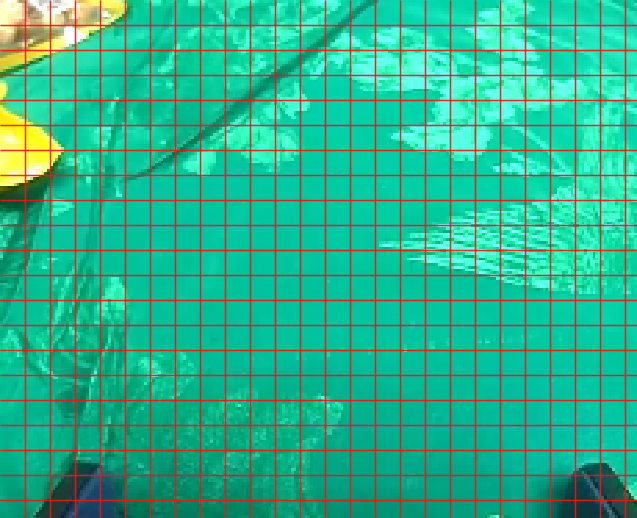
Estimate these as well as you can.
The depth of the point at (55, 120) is 205 millimetres.
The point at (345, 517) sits 111 millimetres from the camera.
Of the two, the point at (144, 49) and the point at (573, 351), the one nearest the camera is the point at (573, 351).
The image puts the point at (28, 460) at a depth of 120 millimetres.
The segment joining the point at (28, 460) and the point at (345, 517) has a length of 71 millimetres.
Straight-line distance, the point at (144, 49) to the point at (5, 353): 145 millimetres.
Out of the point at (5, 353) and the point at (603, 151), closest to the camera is the point at (5, 353).
